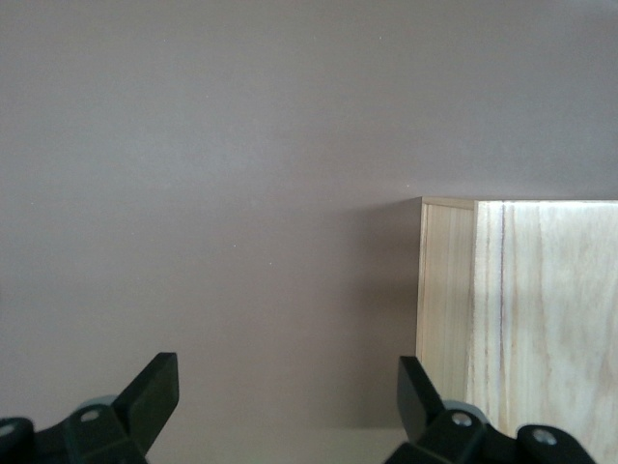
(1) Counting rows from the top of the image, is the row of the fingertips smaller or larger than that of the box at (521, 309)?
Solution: The row number is larger for the fingertips.
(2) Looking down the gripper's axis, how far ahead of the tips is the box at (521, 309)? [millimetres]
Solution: It's 251 mm.
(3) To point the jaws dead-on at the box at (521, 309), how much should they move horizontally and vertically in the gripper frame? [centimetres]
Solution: Move the gripper 24.6 cm to the right and 4.3 cm down.
